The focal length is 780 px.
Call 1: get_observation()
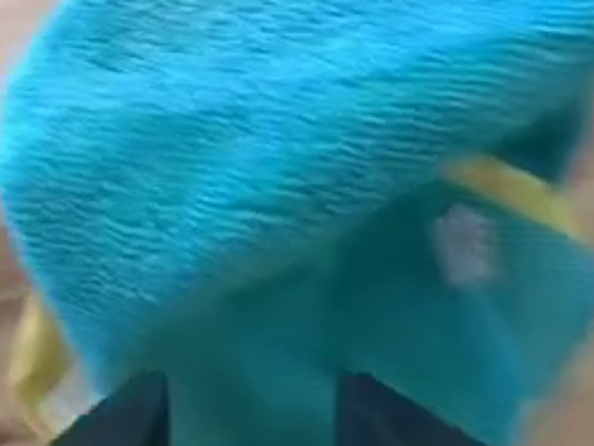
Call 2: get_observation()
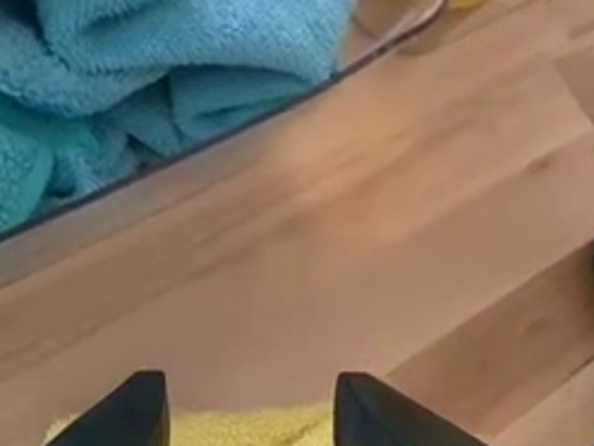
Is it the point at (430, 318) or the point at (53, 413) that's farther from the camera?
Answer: point at (430, 318)
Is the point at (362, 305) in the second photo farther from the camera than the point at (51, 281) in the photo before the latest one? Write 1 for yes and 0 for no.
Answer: 1
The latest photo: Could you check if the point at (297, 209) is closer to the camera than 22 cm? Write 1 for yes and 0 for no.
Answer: 0
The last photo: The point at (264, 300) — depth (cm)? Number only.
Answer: 29.2
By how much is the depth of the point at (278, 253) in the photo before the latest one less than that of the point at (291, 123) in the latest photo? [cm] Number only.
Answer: 16.9
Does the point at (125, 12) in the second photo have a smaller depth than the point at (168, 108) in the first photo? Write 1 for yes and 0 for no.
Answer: 0
